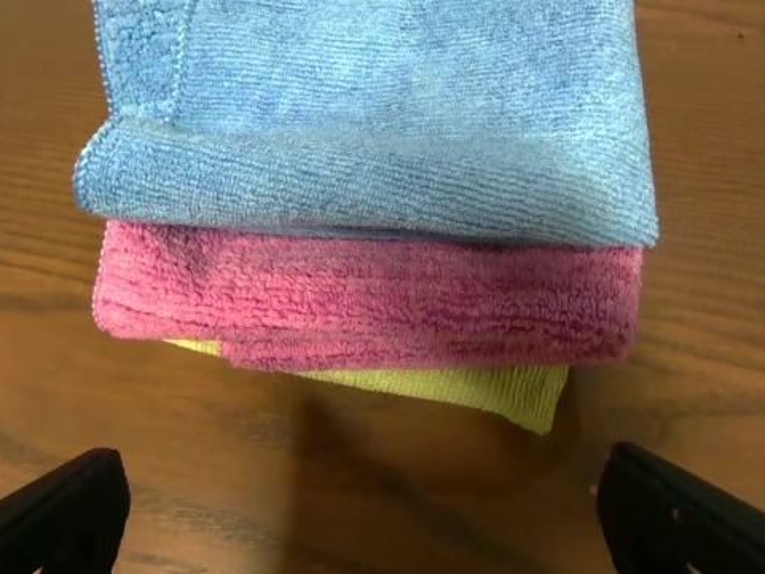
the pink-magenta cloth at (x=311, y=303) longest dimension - 151 mm
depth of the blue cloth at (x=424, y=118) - 140 mm
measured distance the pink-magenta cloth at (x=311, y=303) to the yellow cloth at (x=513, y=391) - 71 mm
